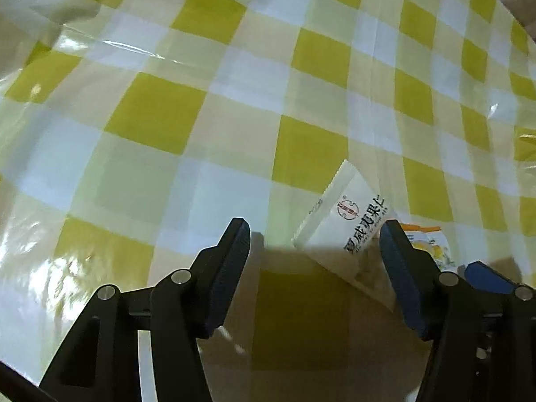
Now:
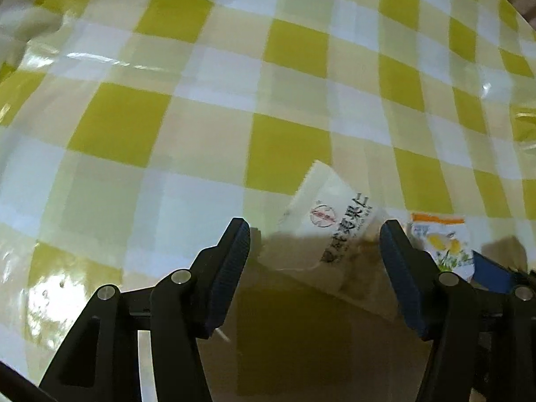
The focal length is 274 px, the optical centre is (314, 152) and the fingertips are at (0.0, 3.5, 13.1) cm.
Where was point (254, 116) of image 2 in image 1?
[282, 118]
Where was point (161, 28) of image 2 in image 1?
[196, 27]
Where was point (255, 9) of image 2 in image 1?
[285, 18]
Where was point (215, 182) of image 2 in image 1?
[245, 174]
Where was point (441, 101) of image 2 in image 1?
[450, 117]
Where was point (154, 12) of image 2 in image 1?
[190, 10]
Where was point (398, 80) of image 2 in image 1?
[412, 95]
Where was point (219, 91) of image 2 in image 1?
[250, 92]
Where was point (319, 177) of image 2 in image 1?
[346, 175]
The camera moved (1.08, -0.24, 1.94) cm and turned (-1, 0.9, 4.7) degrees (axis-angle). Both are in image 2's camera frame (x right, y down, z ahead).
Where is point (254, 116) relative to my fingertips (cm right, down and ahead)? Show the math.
Match in image 1: (282, 118)
Lens distortion: small
Without the rotation = (282, 118) rotated by (1, -0.9, -4.7) degrees = (275, 116)
Disparity in x = 275 − 254 = 21 px
Pixels from centre = 275 − 314 = -39 px
Depth = (focal length × move right − pixels from centre × move ahead) ÷ disparity = (274 × 1.08 − (-39) × 1.94) ÷ 21 = (295.92 − (-75.66)) ÷ 21 = 371.58 ÷ 21 = 17.7 cm
Right of the camera = (x − centre x) × depth ÷ focal length = (254 − 314) × 17.7 ÷ 274 = -3.9 cm
Down from the camera = (y − centre y) × depth ÷ focal length = (116 − 152) × 17.7 ÷ 274 = -2.3 cm
From the fingertips = (right, down, depth) − fingertips = (-3.9, -2.3, 17.7) − (0.0, 3.5, 13.1) = (-3.9, -5.8, 4.6) cm
Would the fingertips close on that exact spot? no
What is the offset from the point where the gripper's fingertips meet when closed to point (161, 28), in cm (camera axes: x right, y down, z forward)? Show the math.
Match in image 1: (196, 27)
Lens distortion: too large to triangulate
Depth ≈ 17.9 cm
Right of the camera ≈ -12.3 cm
Down from the camera ≈ -10.0 cm
From the fingertips = (right, down, depth) − fingertips = (-12.3, -10.0, 17.9) − (0.0, 3.5, 13.1) = (-12.3, -13.5, 4.8) cm
Would the fingertips close on that exact spot? no
